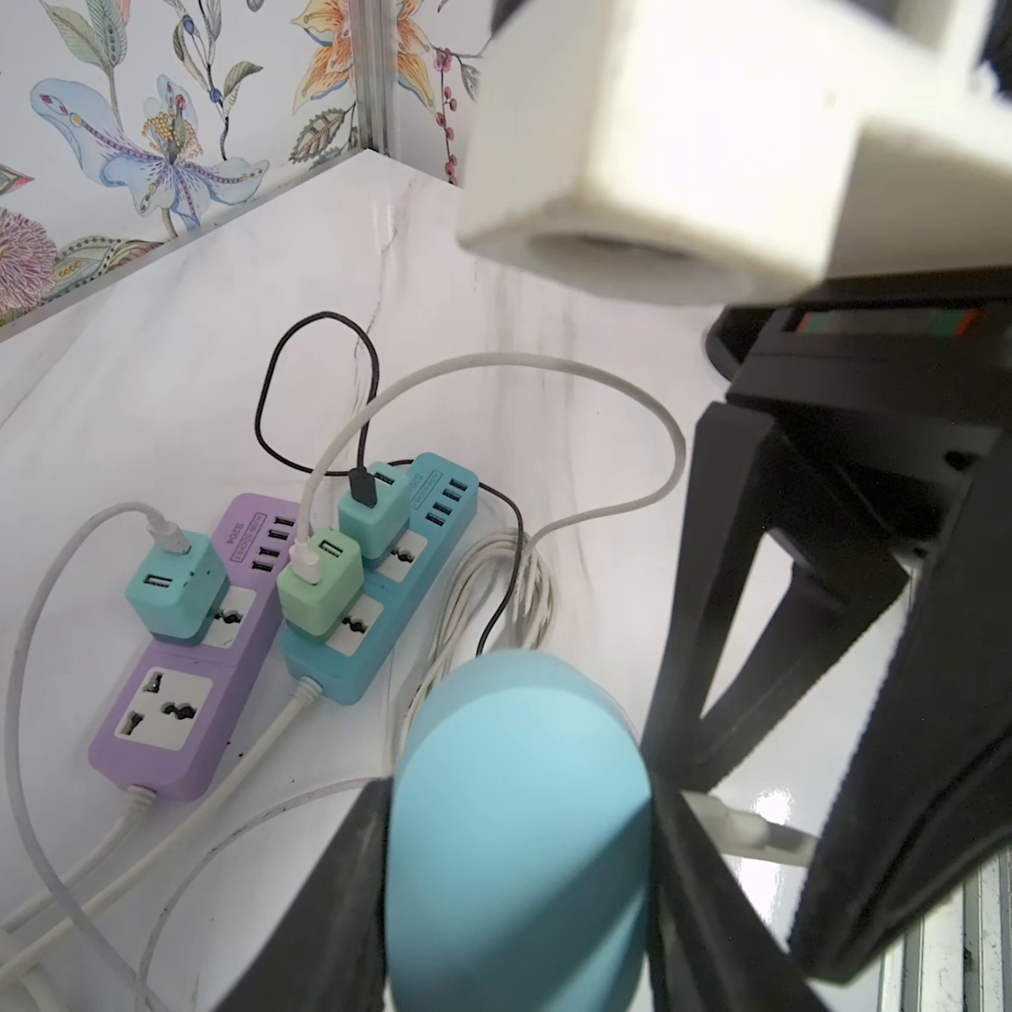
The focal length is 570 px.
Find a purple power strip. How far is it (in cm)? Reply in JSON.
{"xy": [174, 714], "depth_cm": 27.9}
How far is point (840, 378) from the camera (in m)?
0.10
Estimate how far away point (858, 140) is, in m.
0.05
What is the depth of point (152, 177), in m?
0.55
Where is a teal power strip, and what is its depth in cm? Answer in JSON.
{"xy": [342, 662], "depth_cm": 30.5}
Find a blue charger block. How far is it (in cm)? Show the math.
Location: (517, 845)
Edge pixels: (389, 831), (651, 831)
Size in pixels = 651 - 389 = 262 px
Physical size: about 3.6 cm
Depth = focal length * physical size / size in pixels = 570 * 3.6 / 262 = 7.8 cm
